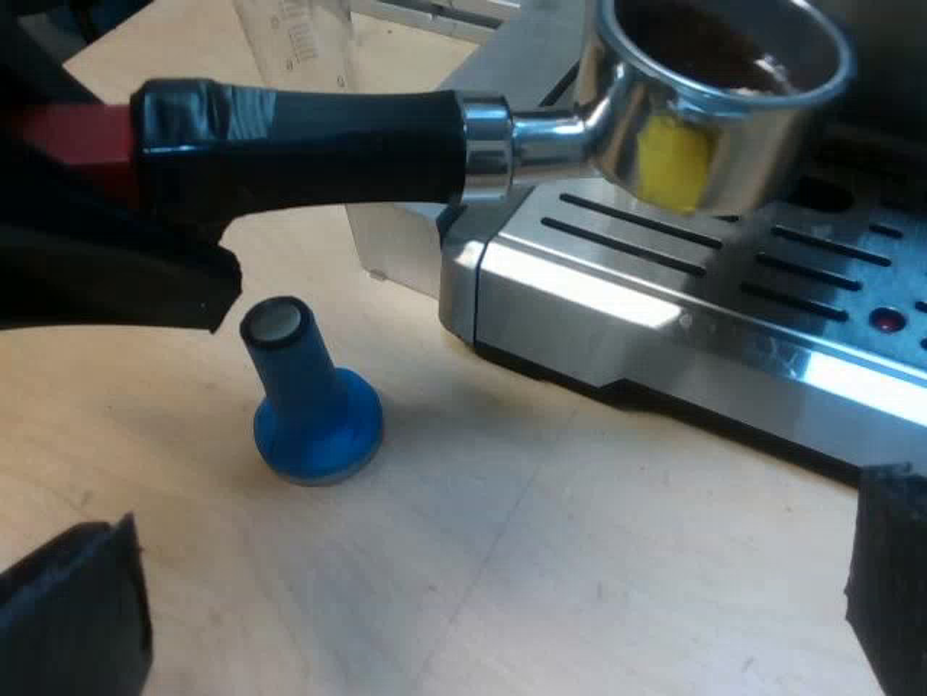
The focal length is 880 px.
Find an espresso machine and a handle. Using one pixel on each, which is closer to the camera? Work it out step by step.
Espresso machine: at (774, 319), depth ~ 30.3 cm
Handle: at (226, 151), depth ~ 19.3 cm
Depths: 19.3 < 30.3
Answer: handle
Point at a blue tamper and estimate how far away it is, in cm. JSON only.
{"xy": [320, 413], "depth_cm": 33.1}
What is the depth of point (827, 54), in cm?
20.8
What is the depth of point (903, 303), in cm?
30.1
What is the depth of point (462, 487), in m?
0.338
